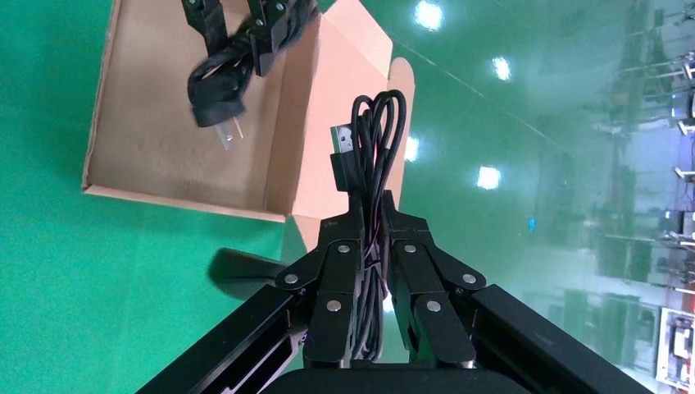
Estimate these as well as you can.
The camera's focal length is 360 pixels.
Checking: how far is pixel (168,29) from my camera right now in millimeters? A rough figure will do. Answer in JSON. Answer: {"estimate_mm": 341}
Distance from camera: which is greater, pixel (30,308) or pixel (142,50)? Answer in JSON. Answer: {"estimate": "pixel (142,50)"}
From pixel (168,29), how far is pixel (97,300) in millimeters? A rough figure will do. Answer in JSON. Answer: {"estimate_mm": 259}
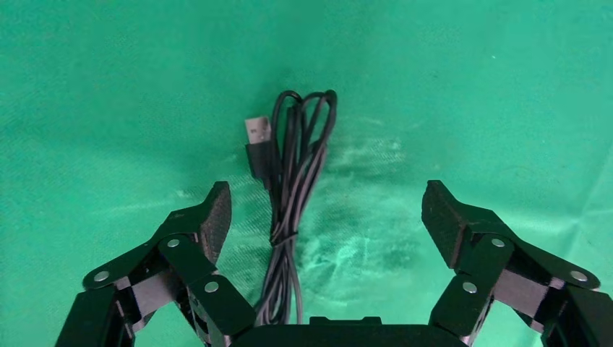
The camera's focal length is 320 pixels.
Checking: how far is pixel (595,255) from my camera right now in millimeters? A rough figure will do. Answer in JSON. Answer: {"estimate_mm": 218}
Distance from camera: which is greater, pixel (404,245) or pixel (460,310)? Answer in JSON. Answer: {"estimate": "pixel (404,245)"}
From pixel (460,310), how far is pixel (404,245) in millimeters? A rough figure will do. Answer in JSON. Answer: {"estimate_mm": 116}
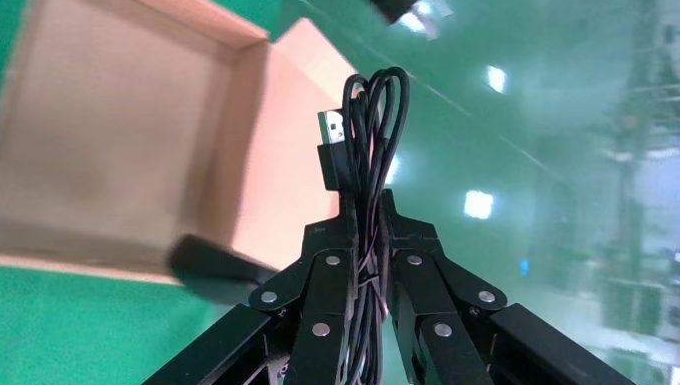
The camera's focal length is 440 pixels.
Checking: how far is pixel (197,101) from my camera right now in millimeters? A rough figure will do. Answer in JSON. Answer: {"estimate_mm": 414}
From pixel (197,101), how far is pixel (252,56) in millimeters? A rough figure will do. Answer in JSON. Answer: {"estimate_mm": 68}
